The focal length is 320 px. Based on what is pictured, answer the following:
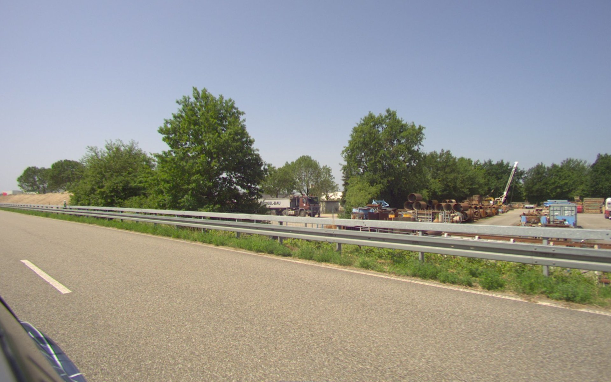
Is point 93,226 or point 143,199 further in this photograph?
point 143,199

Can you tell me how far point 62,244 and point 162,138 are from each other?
397 inches

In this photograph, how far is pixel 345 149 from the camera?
48495mm

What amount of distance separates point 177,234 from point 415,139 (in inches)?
1669

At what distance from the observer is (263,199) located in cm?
2215

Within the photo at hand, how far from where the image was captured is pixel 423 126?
146 ft

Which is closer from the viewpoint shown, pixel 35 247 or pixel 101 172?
pixel 35 247

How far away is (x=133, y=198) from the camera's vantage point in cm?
2446

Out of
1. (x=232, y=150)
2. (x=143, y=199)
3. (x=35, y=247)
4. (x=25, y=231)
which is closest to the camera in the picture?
(x=35, y=247)

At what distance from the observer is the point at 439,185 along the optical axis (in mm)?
62588

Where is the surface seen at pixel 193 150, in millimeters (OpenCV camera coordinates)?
(-5947, -2144, 17531)

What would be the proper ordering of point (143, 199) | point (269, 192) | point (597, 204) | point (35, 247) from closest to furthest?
1. point (35, 247)
2. point (143, 199)
3. point (269, 192)
4. point (597, 204)

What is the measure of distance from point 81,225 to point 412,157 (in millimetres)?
43987

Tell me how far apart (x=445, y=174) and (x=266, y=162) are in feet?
176

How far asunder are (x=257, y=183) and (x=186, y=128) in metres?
5.65

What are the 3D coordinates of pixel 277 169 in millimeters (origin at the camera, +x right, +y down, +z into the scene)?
(-1466, -1236, 19508)

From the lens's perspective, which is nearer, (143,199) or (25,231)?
(25,231)

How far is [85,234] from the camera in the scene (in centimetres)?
1199

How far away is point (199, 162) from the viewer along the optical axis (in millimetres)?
16887

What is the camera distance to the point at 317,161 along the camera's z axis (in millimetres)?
67052

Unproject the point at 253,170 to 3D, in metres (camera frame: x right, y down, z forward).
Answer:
(-2.77, -1.13, 18.57)

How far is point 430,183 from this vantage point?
61689mm

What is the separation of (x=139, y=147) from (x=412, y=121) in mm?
36268
